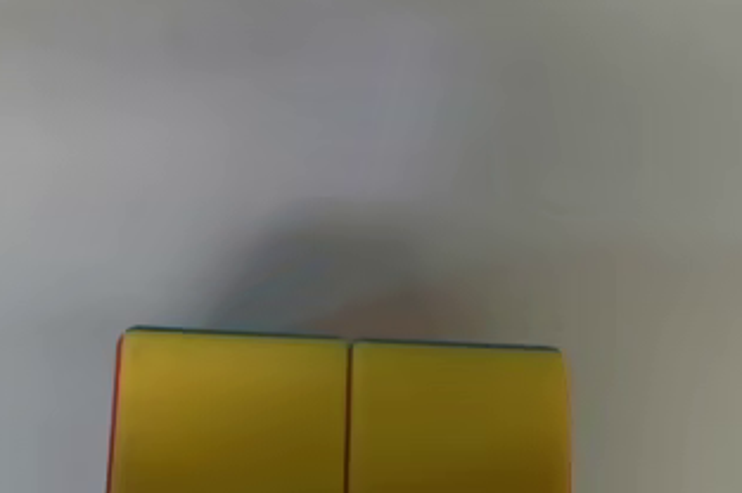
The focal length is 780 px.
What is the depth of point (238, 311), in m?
0.139
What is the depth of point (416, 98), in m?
0.147
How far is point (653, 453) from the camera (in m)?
0.144
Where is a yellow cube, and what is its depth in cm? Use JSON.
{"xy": [458, 406], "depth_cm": 9.2}
